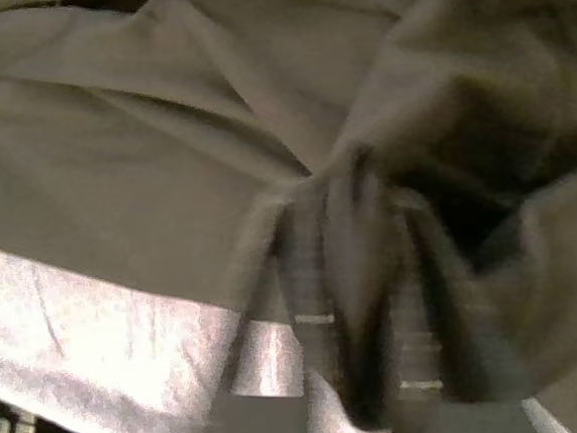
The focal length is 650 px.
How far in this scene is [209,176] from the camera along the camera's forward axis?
21.9cm

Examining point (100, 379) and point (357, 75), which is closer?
point (357, 75)

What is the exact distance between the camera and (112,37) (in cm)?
21.2

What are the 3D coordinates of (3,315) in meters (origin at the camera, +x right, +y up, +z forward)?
(-0.134, -0.046, 0.302)

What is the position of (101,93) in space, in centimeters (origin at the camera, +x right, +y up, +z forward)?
(-6.4, 4.1, 21.9)

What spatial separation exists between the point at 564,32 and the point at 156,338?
0.635 ft

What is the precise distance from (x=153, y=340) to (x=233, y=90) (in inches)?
4.83

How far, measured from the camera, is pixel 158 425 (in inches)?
11.14

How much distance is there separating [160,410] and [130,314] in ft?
0.145

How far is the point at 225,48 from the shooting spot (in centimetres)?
19.7

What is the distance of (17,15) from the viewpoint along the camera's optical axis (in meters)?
0.227

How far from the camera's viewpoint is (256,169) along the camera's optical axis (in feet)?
0.677

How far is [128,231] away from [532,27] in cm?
15.3

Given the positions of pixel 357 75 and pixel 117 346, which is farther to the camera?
pixel 117 346

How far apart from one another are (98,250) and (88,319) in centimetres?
4.4

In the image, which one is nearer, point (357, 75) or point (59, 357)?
point (357, 75)

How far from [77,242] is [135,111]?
0.243 feet

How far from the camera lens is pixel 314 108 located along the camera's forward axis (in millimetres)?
194

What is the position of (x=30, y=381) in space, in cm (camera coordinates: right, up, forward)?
(-12.1, -7.7, 30.1)

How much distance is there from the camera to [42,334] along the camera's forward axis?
296 millimetres

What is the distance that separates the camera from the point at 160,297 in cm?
26.8
